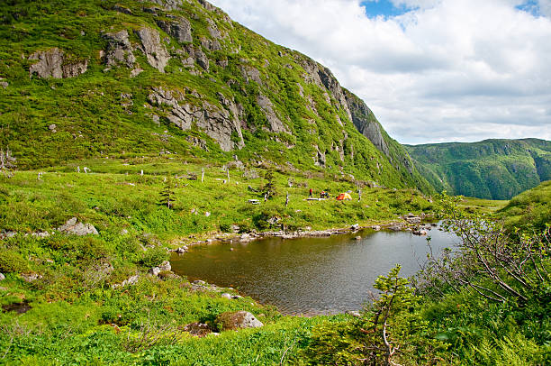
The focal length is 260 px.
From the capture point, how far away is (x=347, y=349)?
5.62 metres

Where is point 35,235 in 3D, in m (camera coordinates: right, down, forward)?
(-17.81, 3.91, 19.42)

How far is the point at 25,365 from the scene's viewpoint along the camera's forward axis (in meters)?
7.04

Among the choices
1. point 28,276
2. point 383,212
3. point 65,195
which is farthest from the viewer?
point 383,212

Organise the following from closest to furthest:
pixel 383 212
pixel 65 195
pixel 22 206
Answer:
pixel 22 206 < pixel 65 195 < pixel 383 212

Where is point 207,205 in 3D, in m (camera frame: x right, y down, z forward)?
(-12.40, 4.19, 47.72)

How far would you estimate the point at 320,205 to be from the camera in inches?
2432

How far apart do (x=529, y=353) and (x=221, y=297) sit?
61.8ft

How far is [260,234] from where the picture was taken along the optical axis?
45.9 m

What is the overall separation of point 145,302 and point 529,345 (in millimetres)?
17830

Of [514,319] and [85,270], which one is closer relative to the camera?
[514,319]

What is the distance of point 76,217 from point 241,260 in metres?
17.9

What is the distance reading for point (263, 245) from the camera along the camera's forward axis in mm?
40500

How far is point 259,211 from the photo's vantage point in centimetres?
5078

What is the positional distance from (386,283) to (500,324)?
3703 millimetres

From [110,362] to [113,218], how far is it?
26675mm

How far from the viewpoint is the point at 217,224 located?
147ft

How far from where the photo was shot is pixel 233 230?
45.1m

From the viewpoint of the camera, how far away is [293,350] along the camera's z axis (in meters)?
8.98

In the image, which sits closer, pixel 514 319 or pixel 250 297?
pixel 514 319

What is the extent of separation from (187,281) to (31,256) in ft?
35.9

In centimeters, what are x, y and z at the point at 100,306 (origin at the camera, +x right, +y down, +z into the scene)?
(-1021, 722, 1526)

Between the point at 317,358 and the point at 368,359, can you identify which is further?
the point at 317,358
